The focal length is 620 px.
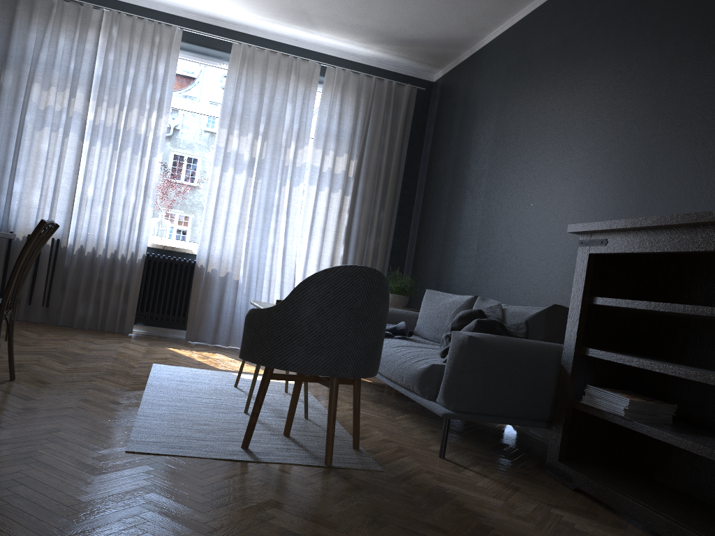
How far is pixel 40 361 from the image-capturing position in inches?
145

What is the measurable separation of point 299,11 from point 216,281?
97.9 inches

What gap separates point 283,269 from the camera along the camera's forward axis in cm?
577

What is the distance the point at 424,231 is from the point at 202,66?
2671 mm

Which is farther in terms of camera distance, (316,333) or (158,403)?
(158,403)

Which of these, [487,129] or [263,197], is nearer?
[487,129]

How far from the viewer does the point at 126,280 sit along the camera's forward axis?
214 inches

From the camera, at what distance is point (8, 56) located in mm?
5217

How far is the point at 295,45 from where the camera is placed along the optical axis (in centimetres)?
599

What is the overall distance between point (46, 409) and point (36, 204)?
3.23 m

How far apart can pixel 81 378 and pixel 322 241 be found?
293 centimetres

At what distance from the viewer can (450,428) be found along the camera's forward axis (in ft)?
11.8

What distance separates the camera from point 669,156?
118 inches

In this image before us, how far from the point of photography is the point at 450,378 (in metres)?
2.88

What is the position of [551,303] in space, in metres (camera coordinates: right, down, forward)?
(1.18, 0.16, 3.76)

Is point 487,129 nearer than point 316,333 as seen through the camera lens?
No

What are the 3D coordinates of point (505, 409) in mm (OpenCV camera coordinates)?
(686, 611, 2878)

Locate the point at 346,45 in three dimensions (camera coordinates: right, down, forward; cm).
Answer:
(-10, -223, 593)

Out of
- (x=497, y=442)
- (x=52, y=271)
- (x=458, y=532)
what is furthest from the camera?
(x=52, y=271)

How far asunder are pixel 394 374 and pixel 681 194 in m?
1.68

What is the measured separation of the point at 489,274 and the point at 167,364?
2.39 meters

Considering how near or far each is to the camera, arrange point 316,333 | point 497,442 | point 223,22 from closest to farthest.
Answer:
point 316,333
point 497,442
point 223,22

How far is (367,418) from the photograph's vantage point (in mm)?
3502
